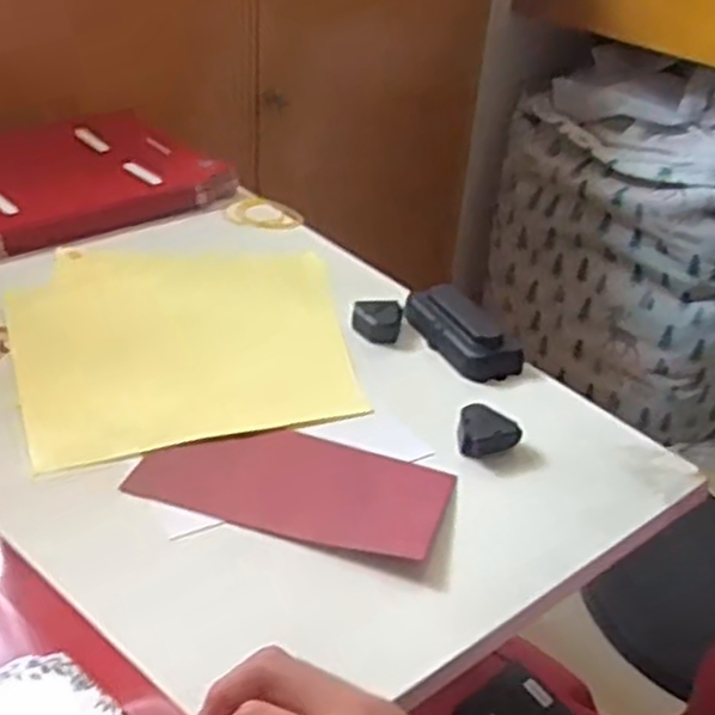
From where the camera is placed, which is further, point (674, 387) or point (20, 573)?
point (674, 387)

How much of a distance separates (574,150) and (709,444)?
56.0 centimetres

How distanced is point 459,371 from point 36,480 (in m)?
0.294

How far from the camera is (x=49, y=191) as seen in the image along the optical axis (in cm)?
76.9

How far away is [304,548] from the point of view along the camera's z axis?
17.83 inches

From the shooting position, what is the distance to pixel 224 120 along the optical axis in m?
1.146

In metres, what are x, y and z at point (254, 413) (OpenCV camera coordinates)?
(-0.067, 0.037, 0.554)

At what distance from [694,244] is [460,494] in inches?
36.80

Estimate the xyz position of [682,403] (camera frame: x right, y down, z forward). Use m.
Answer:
(0.553, 0.079, 1.431)

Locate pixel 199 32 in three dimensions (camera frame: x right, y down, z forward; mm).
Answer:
(-198, -405, 1107)

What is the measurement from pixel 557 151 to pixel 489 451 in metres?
0.987

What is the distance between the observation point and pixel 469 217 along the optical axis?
1521 mm

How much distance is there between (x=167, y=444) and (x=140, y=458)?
20 millimetres

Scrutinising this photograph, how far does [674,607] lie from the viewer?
49.16 inches

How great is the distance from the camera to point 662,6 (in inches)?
49.53

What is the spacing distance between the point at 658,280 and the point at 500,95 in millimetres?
408

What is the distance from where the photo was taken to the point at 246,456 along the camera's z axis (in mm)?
519

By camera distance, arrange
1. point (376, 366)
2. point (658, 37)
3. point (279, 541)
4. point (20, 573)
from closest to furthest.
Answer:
point (20, 573), point (279, 541), point (376, 366), point (658, 37)

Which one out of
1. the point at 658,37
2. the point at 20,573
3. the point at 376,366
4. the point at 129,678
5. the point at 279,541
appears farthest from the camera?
the point at 658,37

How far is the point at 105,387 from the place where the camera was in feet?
1.871

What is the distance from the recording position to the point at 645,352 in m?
1.407

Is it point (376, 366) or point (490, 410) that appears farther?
point (376, 366)

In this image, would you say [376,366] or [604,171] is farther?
[604,171]
